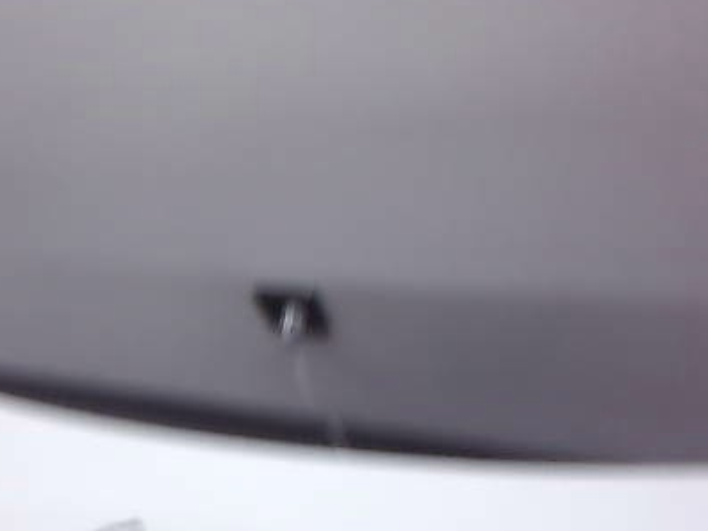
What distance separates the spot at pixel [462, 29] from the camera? 666 mm
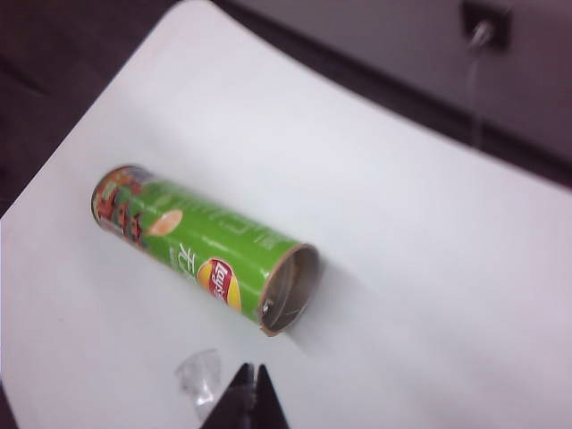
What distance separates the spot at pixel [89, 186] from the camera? 482 mm
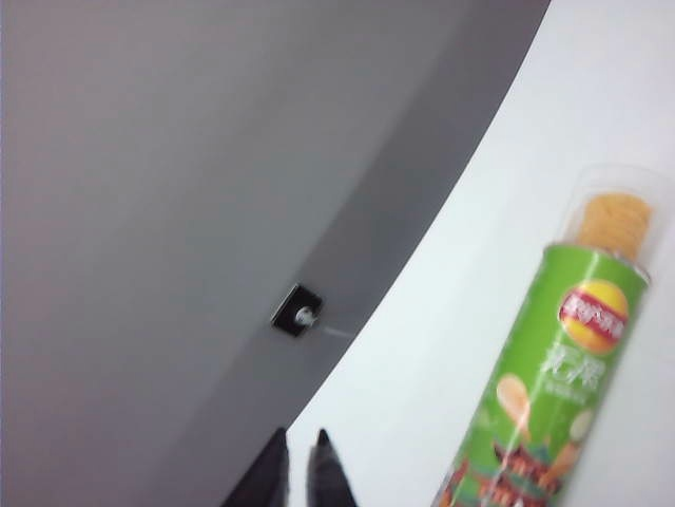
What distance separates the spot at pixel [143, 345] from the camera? 695 mm
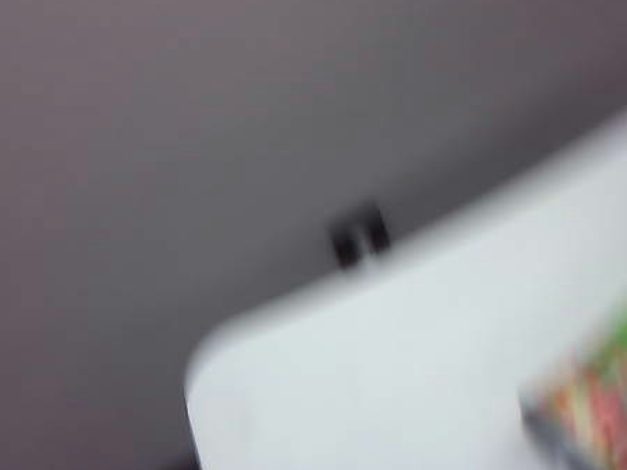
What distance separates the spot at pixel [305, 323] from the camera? 501 mm
